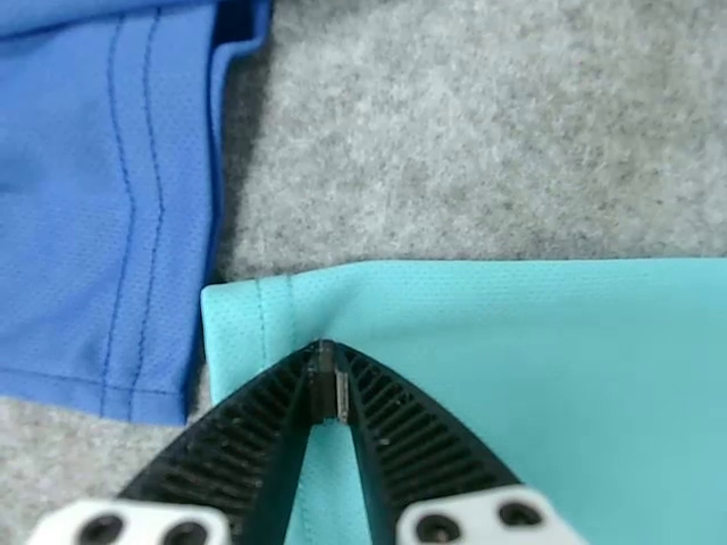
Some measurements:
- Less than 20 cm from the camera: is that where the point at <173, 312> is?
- Yes.
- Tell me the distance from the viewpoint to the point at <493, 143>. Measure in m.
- 0.117 m.
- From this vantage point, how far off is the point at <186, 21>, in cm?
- 9.9 cm.
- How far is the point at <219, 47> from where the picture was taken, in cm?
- 10.2 cm.
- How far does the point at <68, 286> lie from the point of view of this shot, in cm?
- 11.5 cm.
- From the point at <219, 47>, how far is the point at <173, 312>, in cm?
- 5.6 cm.
